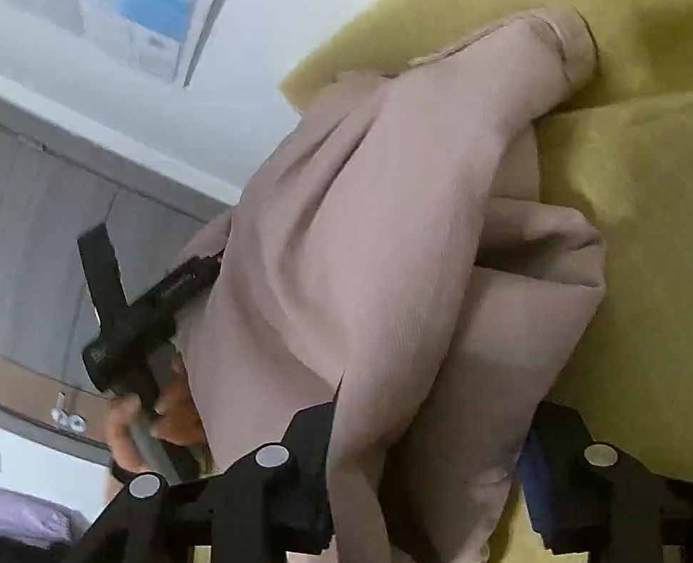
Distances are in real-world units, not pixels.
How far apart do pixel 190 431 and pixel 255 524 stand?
0.650ft

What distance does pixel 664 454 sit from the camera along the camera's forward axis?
90mm

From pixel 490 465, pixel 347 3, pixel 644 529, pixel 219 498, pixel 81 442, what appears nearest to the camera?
pixel 644 529

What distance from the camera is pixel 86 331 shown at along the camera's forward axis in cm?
119.1

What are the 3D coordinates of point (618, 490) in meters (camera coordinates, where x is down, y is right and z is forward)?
(0.038, 0.046, 0.060)

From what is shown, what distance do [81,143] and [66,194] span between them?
6.05 inches

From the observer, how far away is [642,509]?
54 millimetres

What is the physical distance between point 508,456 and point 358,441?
3.9 centimetres

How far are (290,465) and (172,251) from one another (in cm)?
130.7

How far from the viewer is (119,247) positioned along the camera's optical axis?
120.3cm

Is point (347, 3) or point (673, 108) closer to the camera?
point (673, 108)

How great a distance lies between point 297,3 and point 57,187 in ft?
3.89

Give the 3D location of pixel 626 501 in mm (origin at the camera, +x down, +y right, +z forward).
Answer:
(39, 45, 57)

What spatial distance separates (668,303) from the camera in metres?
0.10

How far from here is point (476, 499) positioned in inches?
4.05

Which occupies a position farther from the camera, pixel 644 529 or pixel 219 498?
pixel 219 498

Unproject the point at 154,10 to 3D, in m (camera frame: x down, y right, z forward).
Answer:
(-0.243, -0.191, 0.326)

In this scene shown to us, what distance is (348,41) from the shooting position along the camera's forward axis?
0.28 m

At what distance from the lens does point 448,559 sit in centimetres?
10.6

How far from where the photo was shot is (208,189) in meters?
1.29

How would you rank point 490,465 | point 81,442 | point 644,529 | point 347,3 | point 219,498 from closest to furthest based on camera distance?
point 644,529
point 219,498
point 490,465
point 347,3
point 81,442

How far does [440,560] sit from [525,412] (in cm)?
5.3

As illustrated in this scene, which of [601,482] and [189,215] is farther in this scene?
[189,215]
